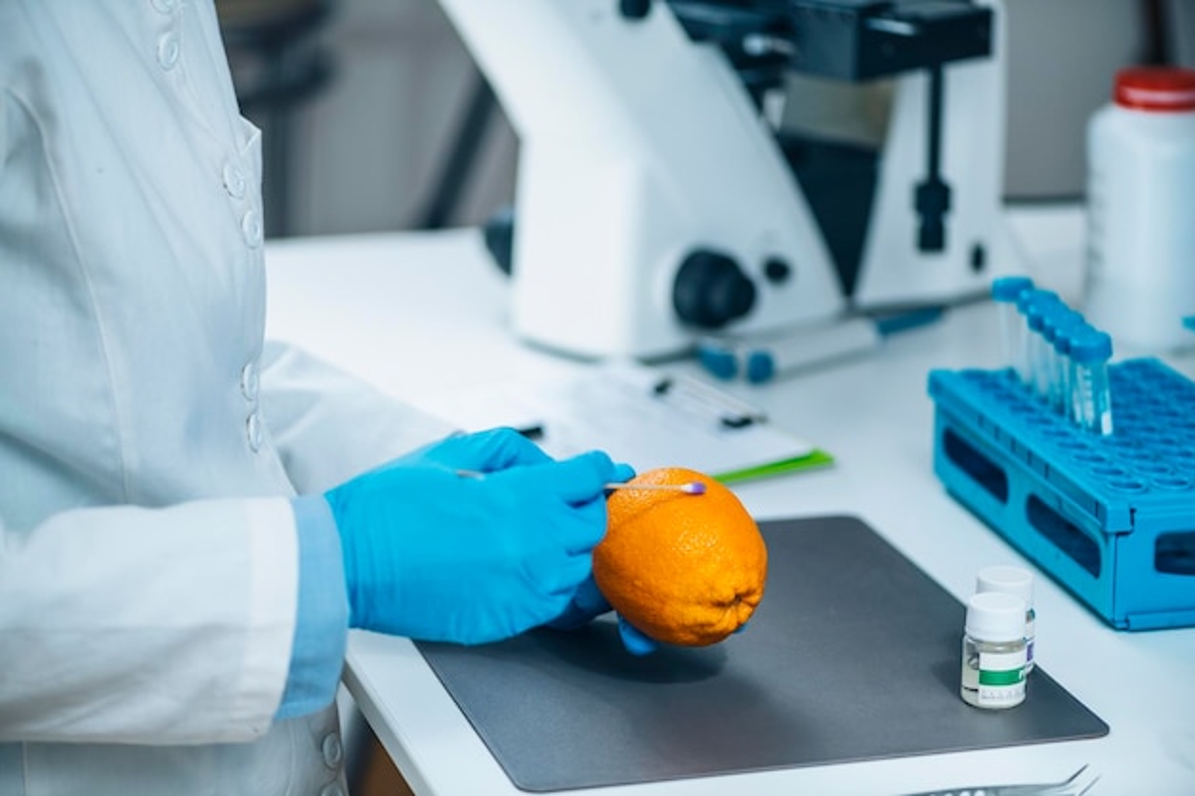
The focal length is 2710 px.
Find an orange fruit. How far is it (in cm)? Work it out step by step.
Position in the image: (680, 560)
Edge pixels: (619, 489), (739, 627)
Apparent size = √((739 − 619)² + (627 − 489)²) = 183 px
Physical size ≈ 8.2 cm
Depth = focal length × physical size ÷ apparent size = 2710 × 8.2 ÷ 183 = 121.4 cm
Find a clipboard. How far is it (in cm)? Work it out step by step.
Position in the image: (638, 420)
Edge pixels: (440, 398), (833, 459)
Apparent size = √((833 − 440)² + (459 − 398)²) = 398 px
Physical size ≈ 23.6 cm
Depth = focal length × physical size ÷ apparent size = 2710 × 23.6 ÷ 398 = 160.7 cm
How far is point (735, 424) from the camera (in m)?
1.595
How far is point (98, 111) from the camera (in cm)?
115.6
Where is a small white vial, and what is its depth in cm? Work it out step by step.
Position in the image: (993, 651)
Edge pixels: (991, 709), (995, 592)
Apparent size = √((995 − 991)² + (709 − 592)²) = 117 px
Physical size ≈ 5.2 cm
Depth = focal length × physical size ÷ apparent size = 2710 × 5.2 ÷ 117 = 120.4 cm
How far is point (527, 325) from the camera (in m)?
1.812
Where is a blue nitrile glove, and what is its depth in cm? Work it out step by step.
Position in the image: (470, 537)
Edge pixels: (344, 564), (604, 506)
Apparent size = √((604 − 344)² + (564 − 506)²) = 266 px
Physical size ≈ 11.4 cm
Depth = focal length × physical size ÷ apparent size = 2710 × 11.4 ÷ 266 = 116.1 cm
